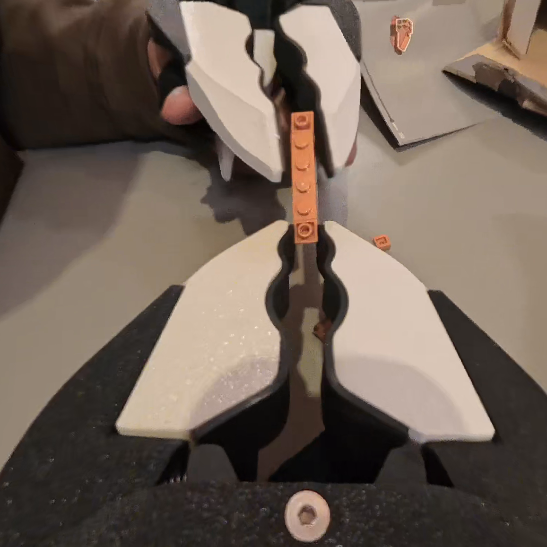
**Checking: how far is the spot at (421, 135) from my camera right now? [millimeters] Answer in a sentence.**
The spot at (421, 135) has a depth from the camera of 244 millimeters.

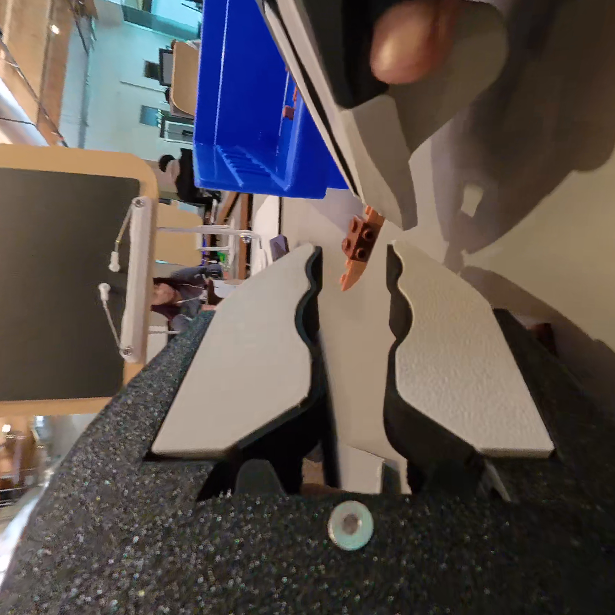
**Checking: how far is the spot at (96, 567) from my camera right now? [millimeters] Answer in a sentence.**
The spot at (96, 567) has a depth from the camera of 53 millimeters.

